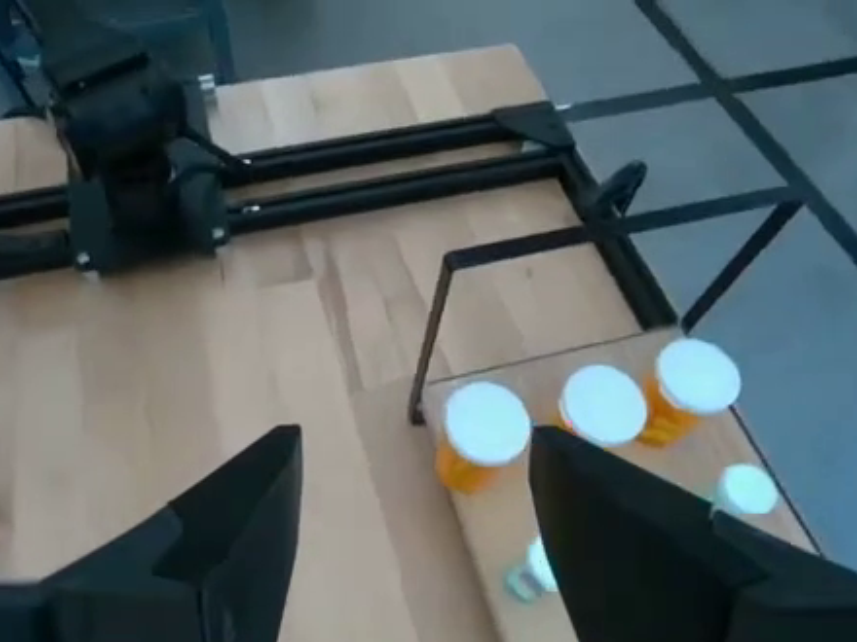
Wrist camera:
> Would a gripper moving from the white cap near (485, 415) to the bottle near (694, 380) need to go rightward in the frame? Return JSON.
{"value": "yes"}
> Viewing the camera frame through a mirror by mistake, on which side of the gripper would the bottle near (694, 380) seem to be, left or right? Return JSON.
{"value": "left"}
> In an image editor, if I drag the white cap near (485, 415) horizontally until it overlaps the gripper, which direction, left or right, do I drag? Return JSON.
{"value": "left"}
